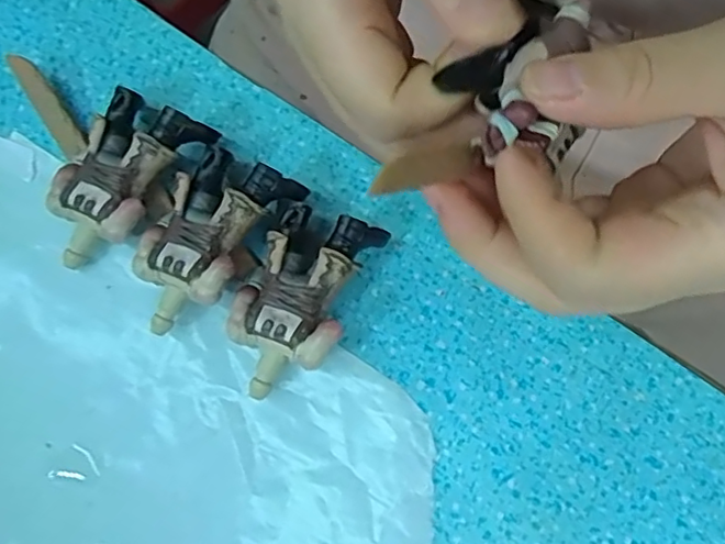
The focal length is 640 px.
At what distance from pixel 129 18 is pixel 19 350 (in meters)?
0.124

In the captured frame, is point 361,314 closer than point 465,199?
No

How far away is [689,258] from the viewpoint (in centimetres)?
13.7

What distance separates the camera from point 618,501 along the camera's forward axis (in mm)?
194

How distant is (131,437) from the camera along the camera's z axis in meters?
0.212

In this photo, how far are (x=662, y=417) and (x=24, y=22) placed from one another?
0.266 m

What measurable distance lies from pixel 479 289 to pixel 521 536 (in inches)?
2.93

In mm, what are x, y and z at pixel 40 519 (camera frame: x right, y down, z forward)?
(-93, 71, 210)

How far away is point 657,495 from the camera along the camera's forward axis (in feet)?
0.636

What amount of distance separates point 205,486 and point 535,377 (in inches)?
4.18

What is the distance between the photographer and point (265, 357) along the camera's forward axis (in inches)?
7.99

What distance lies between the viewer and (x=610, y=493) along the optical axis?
19.4 centimetres

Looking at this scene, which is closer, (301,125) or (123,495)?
(123,495)

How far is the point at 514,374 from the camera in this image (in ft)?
0.675

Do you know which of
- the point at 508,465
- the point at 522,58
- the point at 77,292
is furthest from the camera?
the point at 77,292

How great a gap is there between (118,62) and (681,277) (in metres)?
0.208

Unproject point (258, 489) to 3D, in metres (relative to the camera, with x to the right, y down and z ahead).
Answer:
(-0.029, 0.064, 0.205)

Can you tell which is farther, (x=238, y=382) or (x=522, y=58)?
(x=238, y=382)

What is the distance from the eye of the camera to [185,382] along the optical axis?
0.702ft

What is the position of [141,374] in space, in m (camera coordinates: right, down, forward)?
(-0.068, 0.031, 0.216)

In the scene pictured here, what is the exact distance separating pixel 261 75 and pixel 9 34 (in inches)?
7.19

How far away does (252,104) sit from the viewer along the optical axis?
0.765ft

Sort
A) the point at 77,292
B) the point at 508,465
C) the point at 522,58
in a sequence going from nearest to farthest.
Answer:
1. the point at 522,58
2. the point at 508,465
3. the point at 77,292
